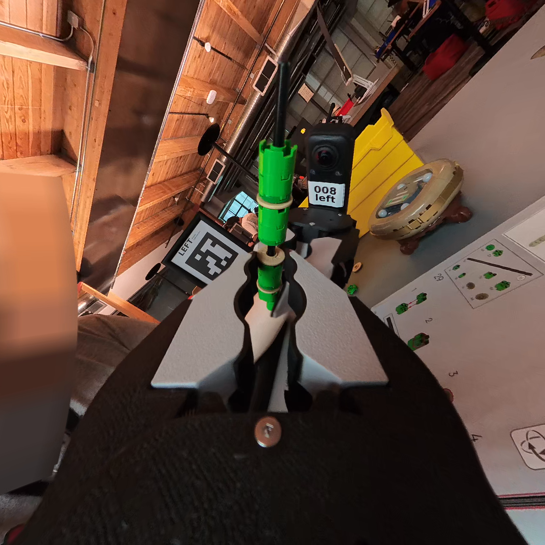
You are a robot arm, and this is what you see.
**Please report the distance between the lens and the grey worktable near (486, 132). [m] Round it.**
0.29

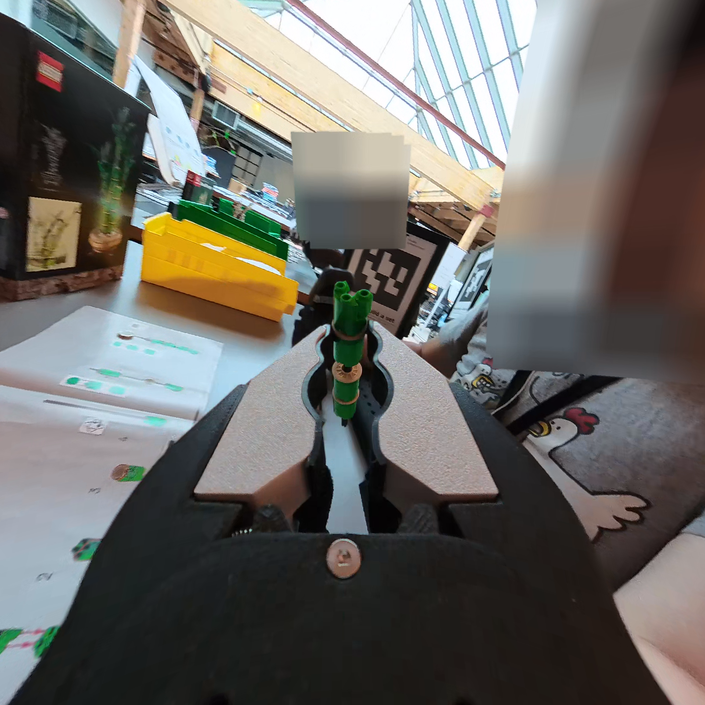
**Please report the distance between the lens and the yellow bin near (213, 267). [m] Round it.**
0.56

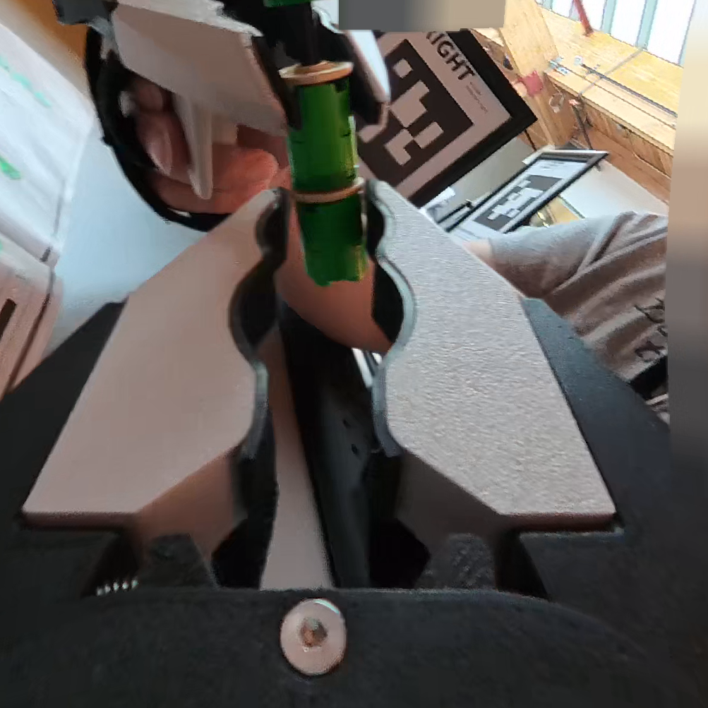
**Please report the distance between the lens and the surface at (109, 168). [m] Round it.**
0.34

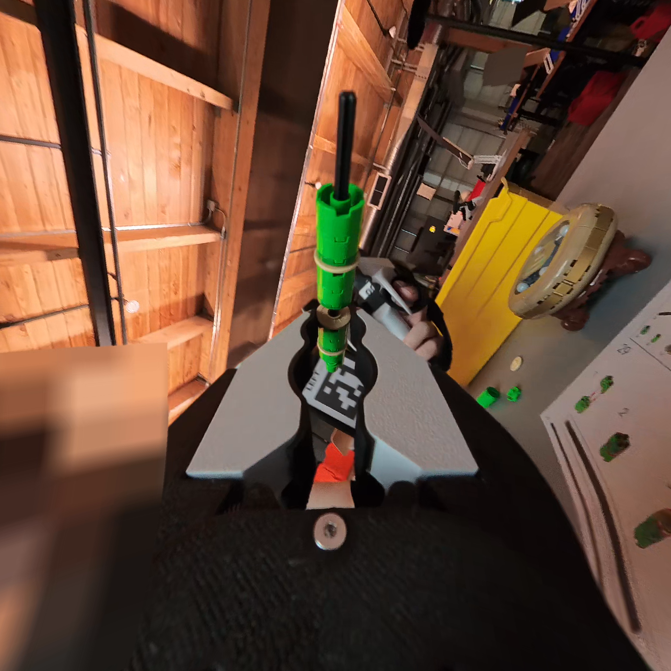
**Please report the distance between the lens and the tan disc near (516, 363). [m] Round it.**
0.33

